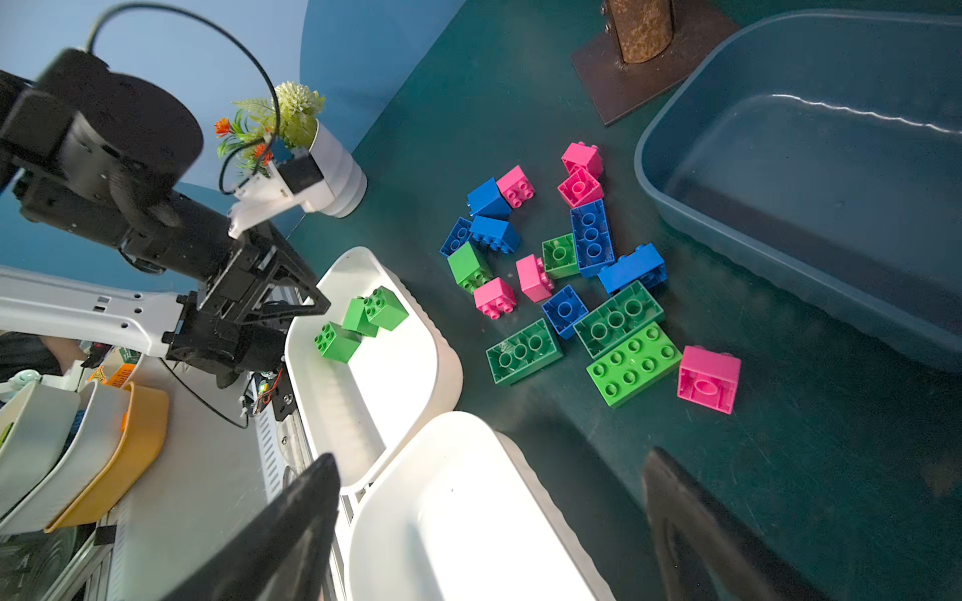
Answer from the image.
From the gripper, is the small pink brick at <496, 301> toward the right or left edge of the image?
right
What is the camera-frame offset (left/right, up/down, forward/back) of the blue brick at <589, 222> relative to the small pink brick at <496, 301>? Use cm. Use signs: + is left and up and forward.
[-8.9, +7.2, -0.8]
